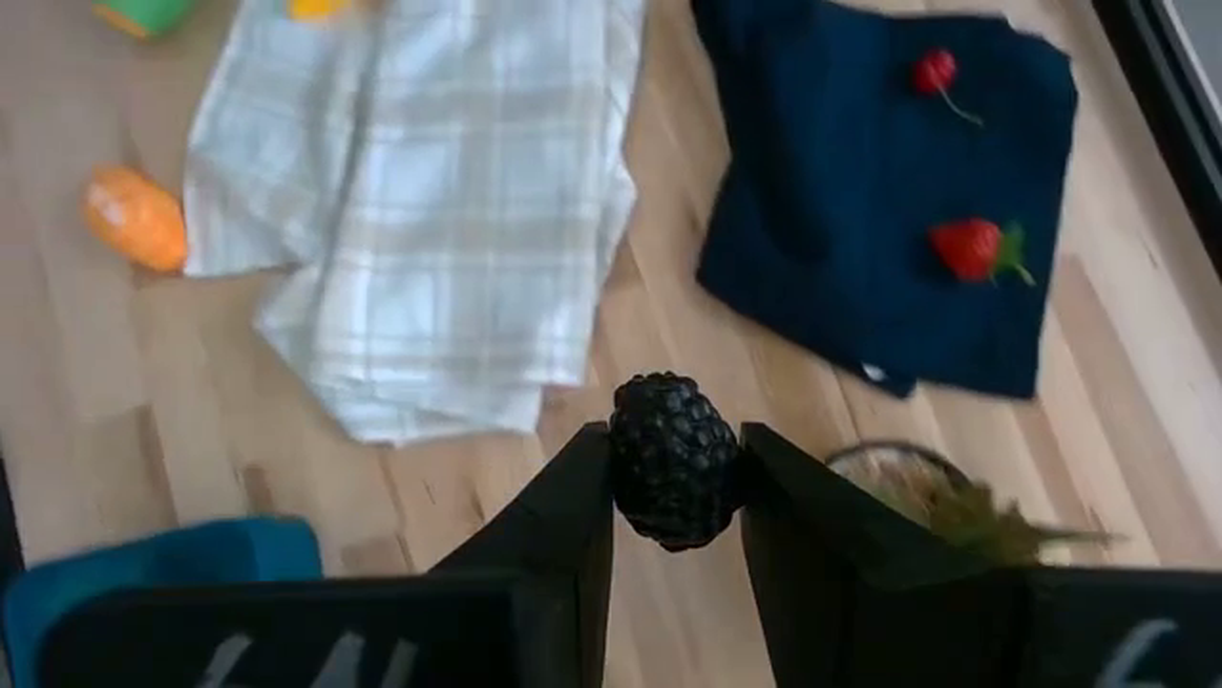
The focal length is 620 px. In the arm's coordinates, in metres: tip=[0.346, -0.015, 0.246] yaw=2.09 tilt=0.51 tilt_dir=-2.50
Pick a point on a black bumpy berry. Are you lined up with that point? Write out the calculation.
Black bumpy berry: pixel (673, 459)
Spot straight below the gripper: (683, 448)
Error right in the image: about -0.002 m
Error up in the image: about -0.001 m
Image right, in the arm's axes = (cos(yaw), sin(yaw)) = (cos(2.09), sin(2.09)) = (-0.496, 0.868)
Image up, in the arm's axes = (-sin(yaw), cos(yaw)) = (-0.868, -0.496)
Move = error right * image right + error up * image up = -0.002 * (-0.496, 0.868) + (-0.001) * (-0.868, -0.496) = (0.002, -0.001) m
New position = tip + move = (0.346, -0.015) + (0.002, -0.001) = (0.348, -0.016) m
Distance to move = sqrt(0.002^2 + (-0.001)^2) = 0.002 m
Lined up (within 0.02 m)? 0.002 < 0.02, so yes
